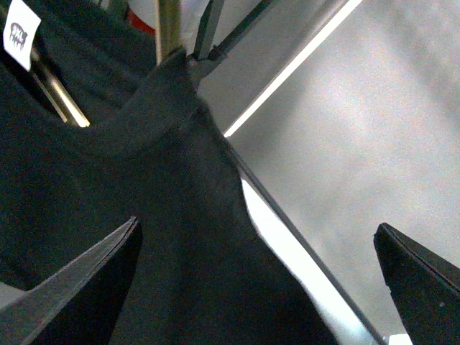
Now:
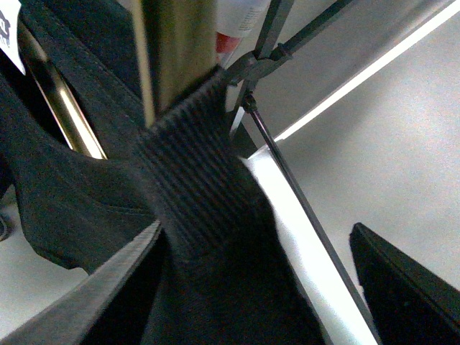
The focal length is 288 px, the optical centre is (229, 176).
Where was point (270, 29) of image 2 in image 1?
[205, 33]
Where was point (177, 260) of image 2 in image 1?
moved
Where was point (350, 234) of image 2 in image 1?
on the gripper
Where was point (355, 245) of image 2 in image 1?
on the gripper
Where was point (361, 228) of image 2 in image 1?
on the gripper
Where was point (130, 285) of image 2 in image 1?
on the gripper
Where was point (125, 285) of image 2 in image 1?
on the gripper
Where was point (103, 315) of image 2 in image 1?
on the gripper
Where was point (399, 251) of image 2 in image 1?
on the gripper
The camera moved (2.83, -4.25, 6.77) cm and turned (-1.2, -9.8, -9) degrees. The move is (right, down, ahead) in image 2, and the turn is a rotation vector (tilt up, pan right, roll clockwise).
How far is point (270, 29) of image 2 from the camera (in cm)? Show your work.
In image 1: (205, 33)
Lens distortion: small
Without the rotation = (205, 33) rotated by (1.2, 9.8, 9) degrees = (278, 26)
Disparity in x = 278 − 270 = 8 px, too small to triangulate
Estimated depth ≈ 60.7 cm
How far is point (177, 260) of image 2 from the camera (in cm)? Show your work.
In image 1: it moved, so can't triangulate
Estimated depth ≈ 7.7 cm
